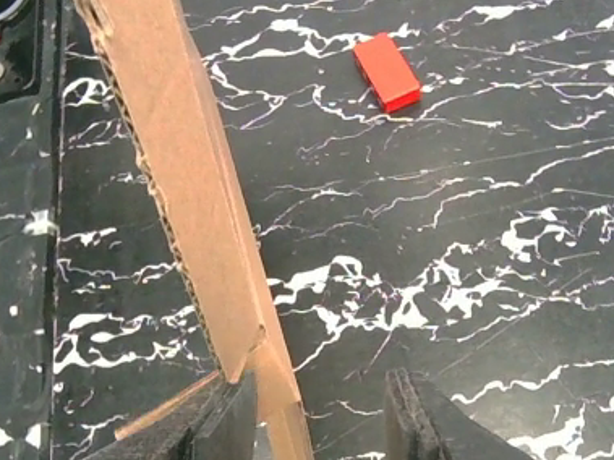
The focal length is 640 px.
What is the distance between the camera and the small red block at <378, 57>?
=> Approx. 0.460 m
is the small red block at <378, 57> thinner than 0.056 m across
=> Yes
